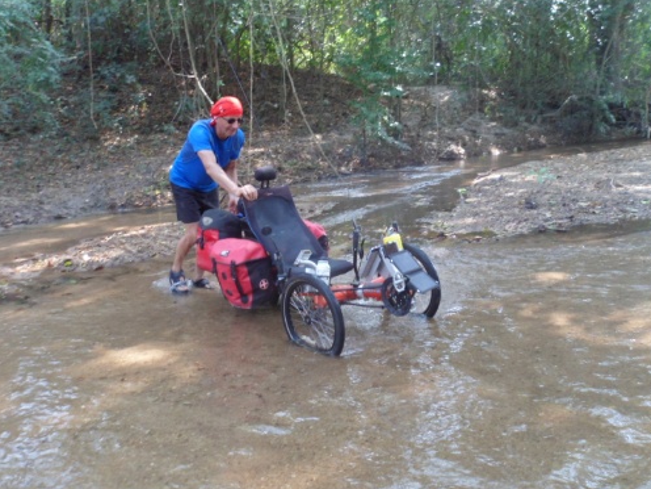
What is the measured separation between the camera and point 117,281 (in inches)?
247

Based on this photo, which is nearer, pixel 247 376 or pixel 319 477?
pixel 319 477

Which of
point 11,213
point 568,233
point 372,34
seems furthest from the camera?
point 372,34

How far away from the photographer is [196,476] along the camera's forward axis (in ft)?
9.64

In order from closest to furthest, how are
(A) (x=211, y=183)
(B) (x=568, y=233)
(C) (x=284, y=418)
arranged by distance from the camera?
1. (C) (x=284, y=418)
2. (A) (x=211, y=183)
3. (B) (x=568, y=233)

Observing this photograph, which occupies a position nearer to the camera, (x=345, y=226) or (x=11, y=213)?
(x=345, y=226)

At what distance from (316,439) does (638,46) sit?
13794 millimetres

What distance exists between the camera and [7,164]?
475 inches

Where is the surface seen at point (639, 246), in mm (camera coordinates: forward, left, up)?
(6175, -3102, -19)

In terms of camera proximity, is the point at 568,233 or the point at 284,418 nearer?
the point at 284,418

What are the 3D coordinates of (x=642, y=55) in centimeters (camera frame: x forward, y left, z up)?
(1462, -747, 444)

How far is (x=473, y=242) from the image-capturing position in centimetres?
691

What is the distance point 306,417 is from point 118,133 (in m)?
11.8

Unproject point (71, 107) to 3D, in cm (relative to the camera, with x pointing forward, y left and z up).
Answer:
(1408, 563, 305)

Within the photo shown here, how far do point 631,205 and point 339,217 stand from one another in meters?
3.78

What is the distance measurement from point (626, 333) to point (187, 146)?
373 cm

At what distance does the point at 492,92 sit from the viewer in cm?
1759

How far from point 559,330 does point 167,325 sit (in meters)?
2.91

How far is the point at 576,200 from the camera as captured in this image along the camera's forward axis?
26.9ft

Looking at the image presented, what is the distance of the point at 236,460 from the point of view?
10.0ft

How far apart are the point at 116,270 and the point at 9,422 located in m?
3.35

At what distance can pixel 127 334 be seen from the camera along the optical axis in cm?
478

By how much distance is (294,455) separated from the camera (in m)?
3.07
